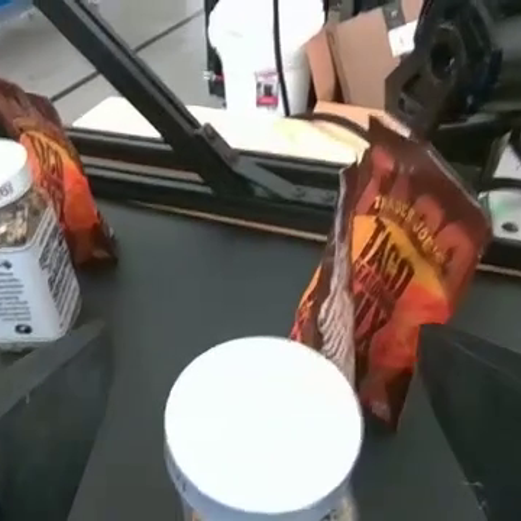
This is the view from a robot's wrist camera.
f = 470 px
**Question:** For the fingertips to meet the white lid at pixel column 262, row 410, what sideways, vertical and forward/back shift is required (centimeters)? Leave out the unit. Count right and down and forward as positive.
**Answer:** -0.1, 1.4, -0.7

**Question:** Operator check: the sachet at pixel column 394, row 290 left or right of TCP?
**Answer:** right

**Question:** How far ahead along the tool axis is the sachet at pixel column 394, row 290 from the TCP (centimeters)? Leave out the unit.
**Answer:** 7.4

